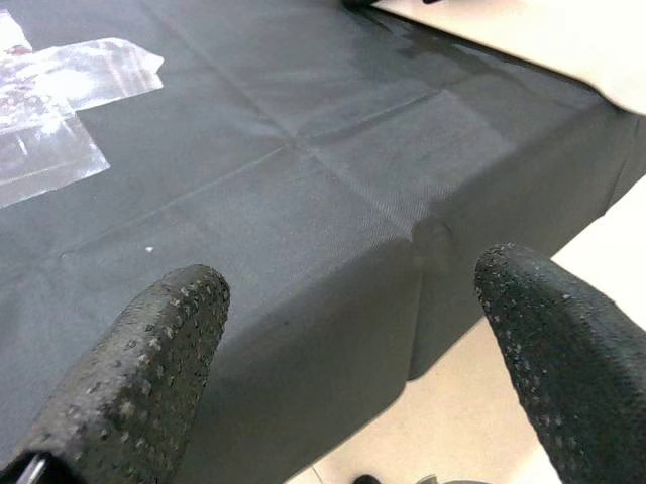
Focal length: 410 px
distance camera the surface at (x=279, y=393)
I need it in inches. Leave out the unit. 6.3
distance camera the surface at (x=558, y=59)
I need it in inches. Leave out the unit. 11.1
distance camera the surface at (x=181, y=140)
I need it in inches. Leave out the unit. 7.7
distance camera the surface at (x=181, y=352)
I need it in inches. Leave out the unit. 2.8
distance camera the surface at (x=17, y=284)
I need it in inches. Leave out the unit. 5.5
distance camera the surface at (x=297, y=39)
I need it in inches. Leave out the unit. 10.4
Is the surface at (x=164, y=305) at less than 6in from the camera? Yes
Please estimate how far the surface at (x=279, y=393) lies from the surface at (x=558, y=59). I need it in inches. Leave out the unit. 11.2
